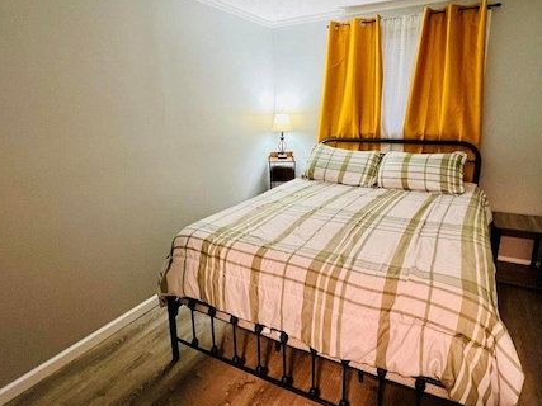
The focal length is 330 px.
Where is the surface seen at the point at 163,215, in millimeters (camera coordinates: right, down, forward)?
(-802, 89, 2546)

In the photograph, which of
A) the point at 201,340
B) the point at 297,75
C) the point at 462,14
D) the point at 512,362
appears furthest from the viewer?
the point at 297,75

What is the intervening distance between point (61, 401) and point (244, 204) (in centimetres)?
140

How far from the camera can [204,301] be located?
1.70 m

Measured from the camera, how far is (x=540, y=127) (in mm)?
2474

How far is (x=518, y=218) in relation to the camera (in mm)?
2553

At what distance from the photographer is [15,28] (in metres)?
1.62

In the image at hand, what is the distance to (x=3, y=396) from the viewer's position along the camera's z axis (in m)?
1.75

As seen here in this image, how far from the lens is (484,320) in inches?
42.5

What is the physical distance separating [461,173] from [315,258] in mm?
1759

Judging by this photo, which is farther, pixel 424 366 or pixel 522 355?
pixel 522 355

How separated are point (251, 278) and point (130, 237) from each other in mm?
1188

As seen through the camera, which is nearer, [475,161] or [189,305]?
[189,305]

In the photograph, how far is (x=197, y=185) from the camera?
111 inches

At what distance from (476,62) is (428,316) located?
94.2 inches

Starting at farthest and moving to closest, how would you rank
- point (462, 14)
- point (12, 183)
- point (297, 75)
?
point (297, 75) → point (462, 14) → point (12, 183)

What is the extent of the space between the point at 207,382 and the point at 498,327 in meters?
1.43

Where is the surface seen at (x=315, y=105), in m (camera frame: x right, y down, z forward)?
(0.50, -1.05, 3.48)

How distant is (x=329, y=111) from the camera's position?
3.31 m

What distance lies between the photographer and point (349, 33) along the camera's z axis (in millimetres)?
3045

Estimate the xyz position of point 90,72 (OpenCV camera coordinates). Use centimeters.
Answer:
(-103, -75, 195)

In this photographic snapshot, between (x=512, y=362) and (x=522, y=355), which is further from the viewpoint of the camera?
(x=522, y=355)

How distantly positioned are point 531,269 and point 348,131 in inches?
79.5
